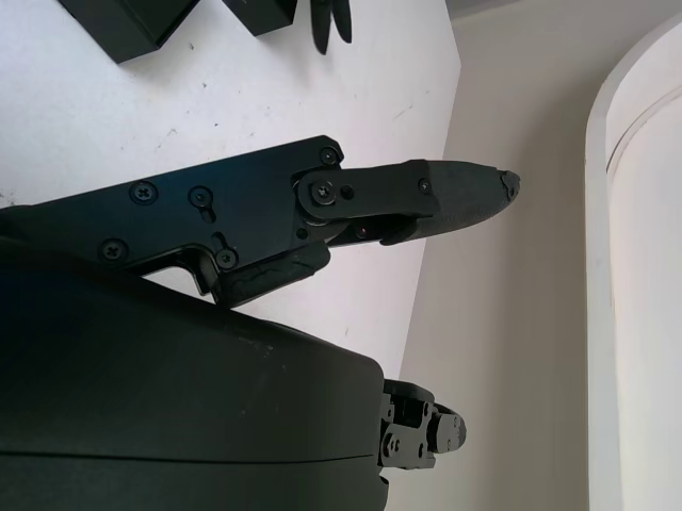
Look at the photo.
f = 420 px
1. Depth to point (540, 415), please. A rough figure will do.
about 691 mm
2. Check: point (593, 376) nearer than 500 mm to camera?
no
3. Distance of point (593, 376) relative to point (594, 109)? A rough figure will do.
about 520 mm
4. Depth-wise, point (304, 191) or point (377, 305): which comes first?
point (304, 191)
5. Check whether the distance from the camera to point (594, 109) is below 500 mm.
no
6. Determine whether point (313, 182) or point (658, 220) is closer to the camera.
point (313, 182)
